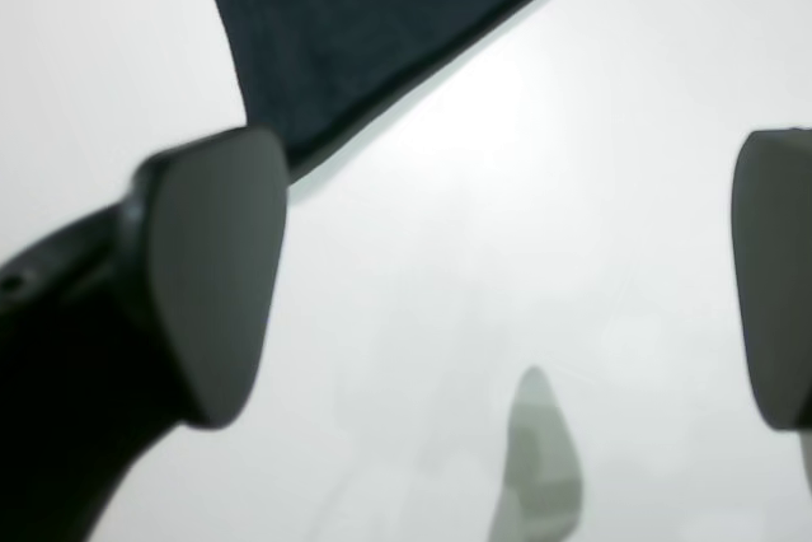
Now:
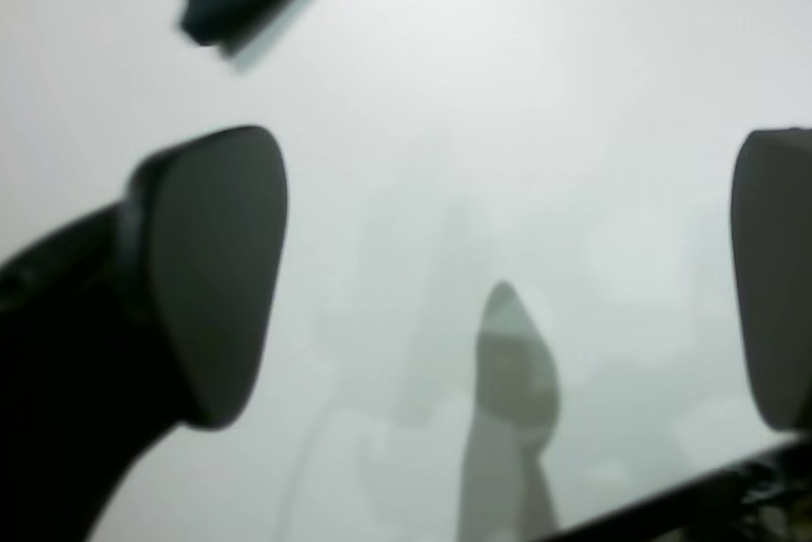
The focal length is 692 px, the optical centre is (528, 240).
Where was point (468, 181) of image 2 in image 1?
[501, 301]
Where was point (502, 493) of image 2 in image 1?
out of view
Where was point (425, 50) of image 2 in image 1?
[466, 186]
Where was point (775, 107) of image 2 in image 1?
hidden
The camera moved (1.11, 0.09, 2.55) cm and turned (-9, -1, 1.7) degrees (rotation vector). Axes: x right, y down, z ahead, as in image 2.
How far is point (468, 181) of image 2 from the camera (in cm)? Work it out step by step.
Same point in image 1: (501, 301)
Lens distortion: small
Without the rotation = (501, 301) rotated by (9, 1, -1.7) degrees = (513, 193)
Disparity in x = 513 − 468 = 45 px
Pixels from centre = 513 − 528 = -15 px
Depth = (focal length × move right − pixels from centre × move ahead) / disparity = (692 × 1.11 − (-15) × 2.55) / 45 = (768.12 − (-38.25)) / 45 = 806.37 / 45 = 17.9 cm
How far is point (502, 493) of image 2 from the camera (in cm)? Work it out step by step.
Same point in image 1: out of view, so can't triangulate
Depth ≈ 16.0 cm
